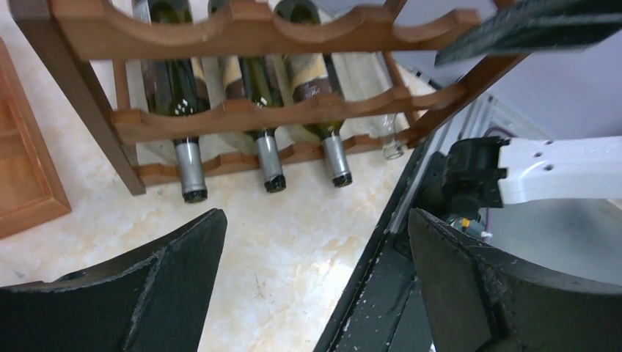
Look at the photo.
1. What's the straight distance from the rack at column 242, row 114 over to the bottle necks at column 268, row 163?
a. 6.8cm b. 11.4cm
b. 11.4cm
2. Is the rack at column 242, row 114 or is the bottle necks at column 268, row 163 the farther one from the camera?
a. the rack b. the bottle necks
b. the bottle necks
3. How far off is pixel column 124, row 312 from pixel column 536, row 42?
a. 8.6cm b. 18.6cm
b. 18.6cm
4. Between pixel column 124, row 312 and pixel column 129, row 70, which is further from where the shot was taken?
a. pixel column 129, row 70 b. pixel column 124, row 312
a. pixel column 129, row 70
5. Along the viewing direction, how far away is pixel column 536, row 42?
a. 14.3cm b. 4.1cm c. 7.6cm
a. 14.3cm
